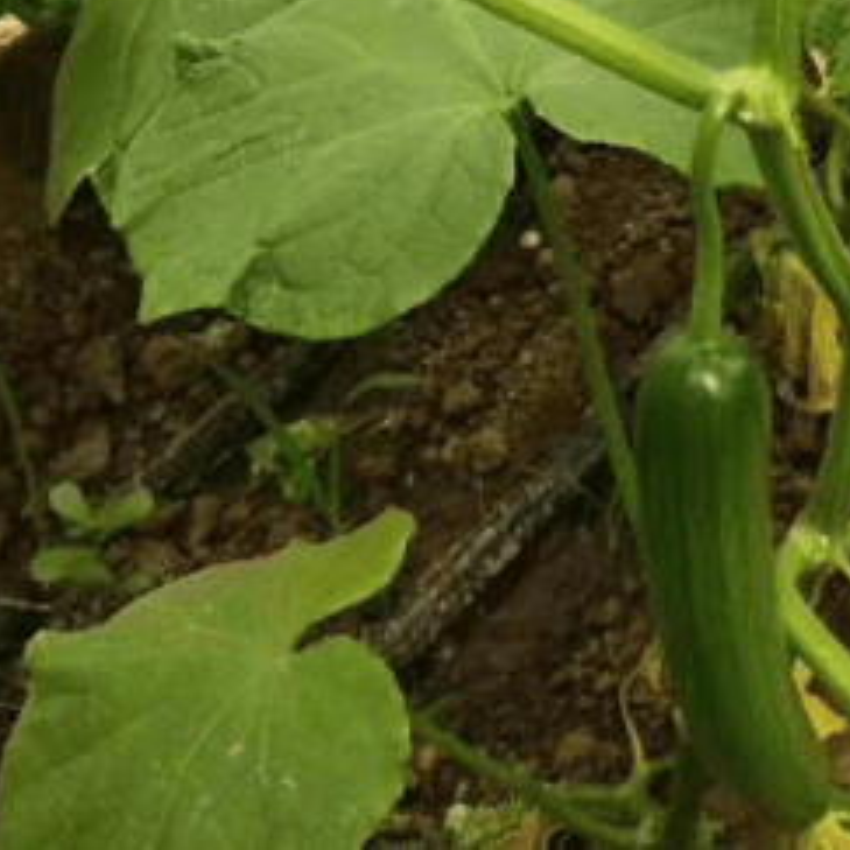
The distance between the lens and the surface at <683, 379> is 73.6 centimetres.
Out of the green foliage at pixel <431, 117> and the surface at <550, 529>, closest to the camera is the green foliage at pixel <431, 117>.
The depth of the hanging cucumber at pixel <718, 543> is 74.3 centimetres.
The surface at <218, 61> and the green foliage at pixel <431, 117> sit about 6.8 centimetres from each other.
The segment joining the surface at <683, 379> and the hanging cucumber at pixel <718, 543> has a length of 4.0 centimetres.
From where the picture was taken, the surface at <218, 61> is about 95.7 centimetres away.
